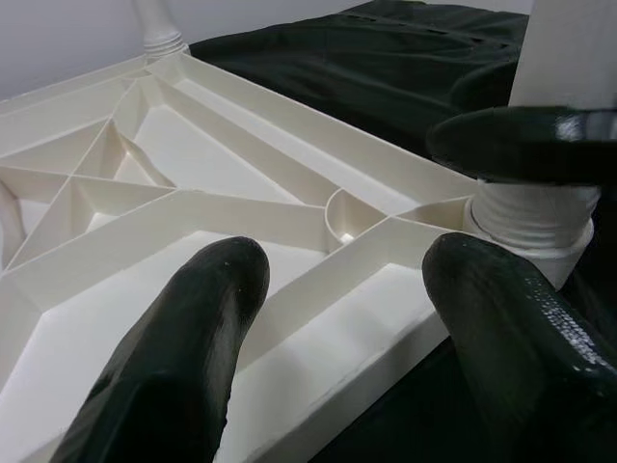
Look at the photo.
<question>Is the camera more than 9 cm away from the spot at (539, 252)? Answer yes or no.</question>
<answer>yes</answer>
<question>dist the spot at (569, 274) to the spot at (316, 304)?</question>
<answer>Best guess: 11.3 cm.</answer>
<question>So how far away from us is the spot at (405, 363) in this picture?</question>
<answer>It's roughly 15.3 cm from the lens.</answer>
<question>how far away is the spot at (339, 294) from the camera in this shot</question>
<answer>It's roughly 18.0 cm from the lens.</answer>
